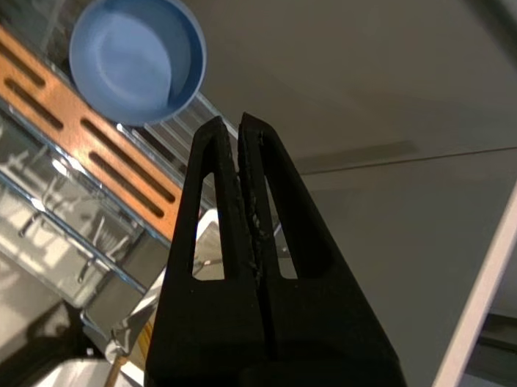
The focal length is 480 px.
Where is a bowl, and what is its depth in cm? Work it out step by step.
Location: (136, 55)
Edge pixels: (87, 5), (187, 105)
Size in pixels = sqrt((187 - 87)^2 + (105 - 5)^2) = 141 px
Actual size ≈ 12.4 cm
Distance from the camera = focal length * actual size / size in pixels = 480 * 12.4 / 141 = 42.2 cm
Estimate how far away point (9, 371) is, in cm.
85.5
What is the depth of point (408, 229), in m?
0.375
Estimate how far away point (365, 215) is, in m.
0.433
